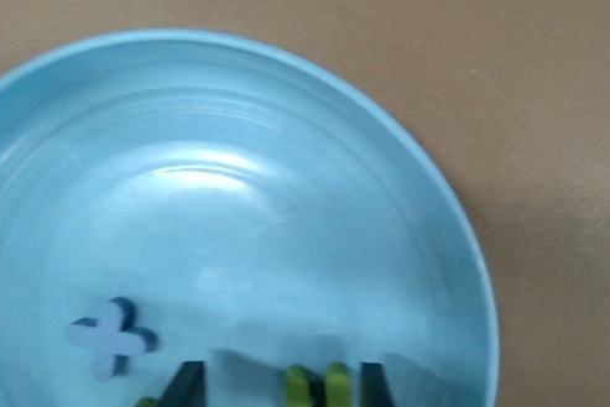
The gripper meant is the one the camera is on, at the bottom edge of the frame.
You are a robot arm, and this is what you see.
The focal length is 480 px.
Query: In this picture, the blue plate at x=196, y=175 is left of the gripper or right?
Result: Left.
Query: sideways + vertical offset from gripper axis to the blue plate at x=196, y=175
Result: Left by 29 mm, up by 78 mm.
